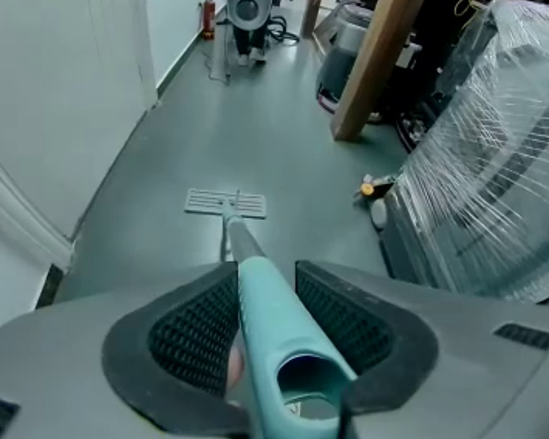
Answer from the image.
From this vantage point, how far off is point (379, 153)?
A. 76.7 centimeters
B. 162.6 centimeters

B

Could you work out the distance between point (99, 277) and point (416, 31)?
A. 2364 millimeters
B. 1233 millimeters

A

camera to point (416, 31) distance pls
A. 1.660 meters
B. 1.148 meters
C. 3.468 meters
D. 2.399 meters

B

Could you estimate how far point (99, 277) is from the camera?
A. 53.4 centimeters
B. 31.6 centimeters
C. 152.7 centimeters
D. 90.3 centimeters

D

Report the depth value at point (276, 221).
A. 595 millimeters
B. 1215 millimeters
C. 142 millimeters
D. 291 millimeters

B

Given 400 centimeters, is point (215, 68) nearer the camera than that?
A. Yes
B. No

A

